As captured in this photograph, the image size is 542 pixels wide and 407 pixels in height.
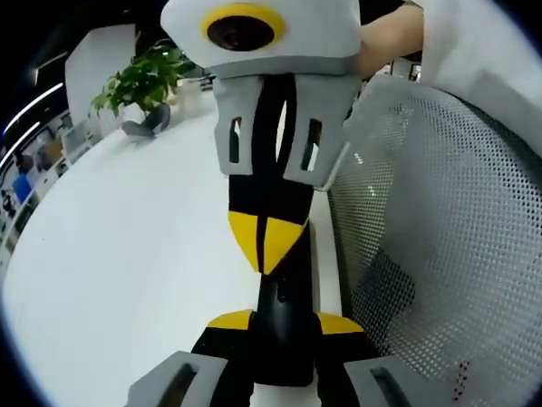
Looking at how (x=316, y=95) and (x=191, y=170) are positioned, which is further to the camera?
(x=191, y=170)

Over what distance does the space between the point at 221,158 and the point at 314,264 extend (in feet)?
0.373

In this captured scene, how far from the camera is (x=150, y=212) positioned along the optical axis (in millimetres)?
223

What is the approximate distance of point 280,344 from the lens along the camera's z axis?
96mm

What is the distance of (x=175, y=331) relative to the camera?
11.5cm

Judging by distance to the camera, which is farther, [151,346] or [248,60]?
[151,346]

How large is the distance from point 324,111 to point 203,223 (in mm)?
166

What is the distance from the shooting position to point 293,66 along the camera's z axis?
0.079 meters

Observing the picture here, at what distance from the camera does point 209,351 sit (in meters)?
0.060

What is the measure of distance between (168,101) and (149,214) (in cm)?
48.5

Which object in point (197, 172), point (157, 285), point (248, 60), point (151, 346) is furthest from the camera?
point (197, 172)

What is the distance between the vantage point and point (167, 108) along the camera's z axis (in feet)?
1.582

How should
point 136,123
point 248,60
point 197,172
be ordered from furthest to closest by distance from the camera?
point 136,123 > point 197,172 > point 248,60

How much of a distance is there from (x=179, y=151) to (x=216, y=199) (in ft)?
0.666

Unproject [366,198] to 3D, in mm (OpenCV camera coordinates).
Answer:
(104, -6, 191)

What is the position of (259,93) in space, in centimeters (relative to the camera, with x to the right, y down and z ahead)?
(-0.8, -6.4, 9.9)

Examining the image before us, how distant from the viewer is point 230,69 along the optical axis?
0.287ft

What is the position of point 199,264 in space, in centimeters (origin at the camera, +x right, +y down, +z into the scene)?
(-6.7, 5.5, 16.4)

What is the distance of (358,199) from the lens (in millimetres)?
200

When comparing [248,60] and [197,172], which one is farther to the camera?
[197,172]

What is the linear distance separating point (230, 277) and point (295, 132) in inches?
4.90

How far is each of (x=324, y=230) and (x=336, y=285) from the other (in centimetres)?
6.0

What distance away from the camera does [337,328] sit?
3.11 inches
